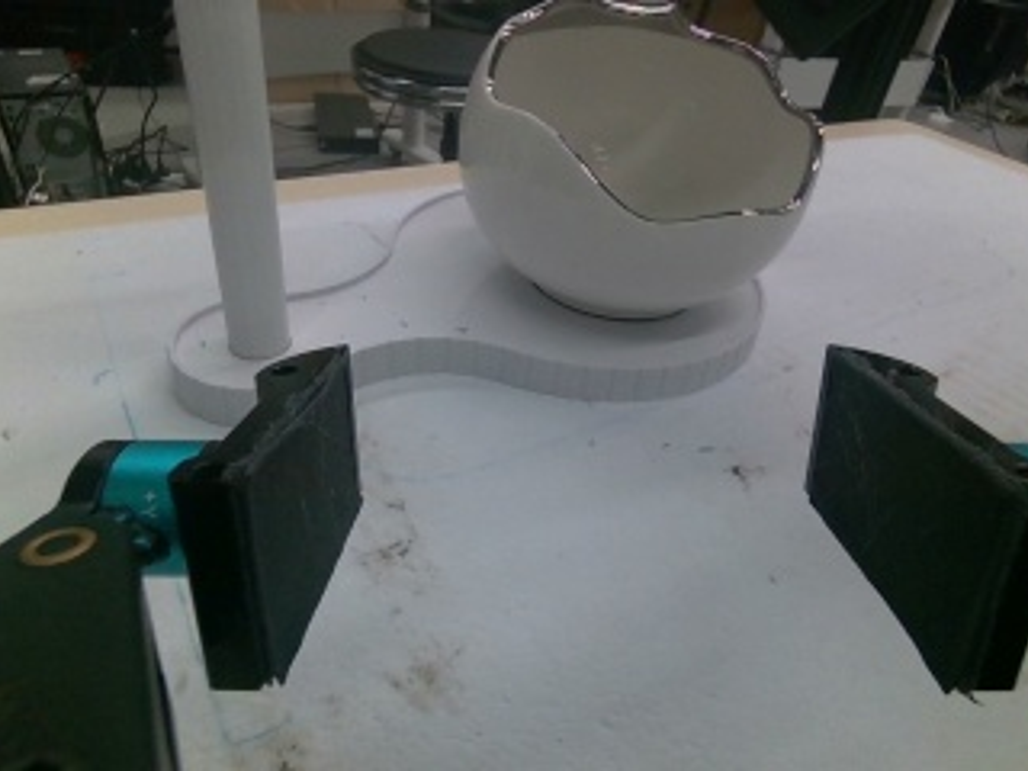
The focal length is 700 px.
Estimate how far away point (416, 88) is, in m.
1.046
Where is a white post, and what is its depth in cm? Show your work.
Position in the image: (245, 248)
Edges: (205, 182), (272, 172)
Span in the image = √((272 − 205)² + (182 − 172)²) = 68 px
Real span ≈ 1.9 cm
Distance from the camera = focal length × real span / span in the image = 700 × 1.9 / 68 = 19.6 cm
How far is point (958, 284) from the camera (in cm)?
38.1
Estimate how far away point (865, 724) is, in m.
0.171
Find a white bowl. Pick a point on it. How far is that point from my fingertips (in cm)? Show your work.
Where the fingertips would meet: pixel (583, 431), depth ≈ 11.4 cm
White bowl: pixel (644, 146), depth ≈ 31.5 cm
Forward = object depth − fingertip depth = 31.5 − 11.4 = 20.1 cm
Right of the fingertips ≈ 4.4 cm
Down from the fingertips ≈ -11.6 cm
Total distance = √(forward² + right² + down²) = √(20.1² + 4.4² + (-11.6)²) = 23.6 cm
